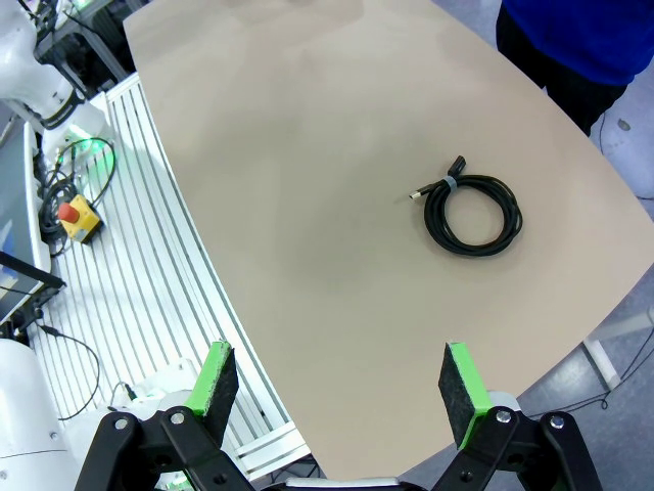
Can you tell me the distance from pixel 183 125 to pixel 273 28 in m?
0.275

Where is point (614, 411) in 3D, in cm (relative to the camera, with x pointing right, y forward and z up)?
(117.6, 107.2, -64.0)

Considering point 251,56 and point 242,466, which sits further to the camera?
point 251,56

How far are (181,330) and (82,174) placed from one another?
53.3 centimetres

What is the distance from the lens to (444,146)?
0.500 metres

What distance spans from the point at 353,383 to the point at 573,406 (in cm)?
124.5

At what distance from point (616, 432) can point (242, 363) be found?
1.507 m

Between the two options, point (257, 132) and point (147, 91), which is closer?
point (257, 132)

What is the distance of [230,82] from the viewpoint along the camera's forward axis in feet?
1.975

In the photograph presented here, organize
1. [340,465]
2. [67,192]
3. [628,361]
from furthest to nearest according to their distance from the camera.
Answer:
[628,361], [67,192], [340,465]

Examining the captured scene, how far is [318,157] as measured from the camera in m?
0.523

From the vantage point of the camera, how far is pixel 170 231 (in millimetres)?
693

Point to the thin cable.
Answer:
(473, 213)

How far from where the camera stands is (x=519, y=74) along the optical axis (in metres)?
0.526

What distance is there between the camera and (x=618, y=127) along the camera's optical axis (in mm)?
1430

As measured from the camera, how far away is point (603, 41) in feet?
1.455

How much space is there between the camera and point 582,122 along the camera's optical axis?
0.736m

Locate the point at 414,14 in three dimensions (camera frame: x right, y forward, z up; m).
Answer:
(0.172, 0.604, 0.469)
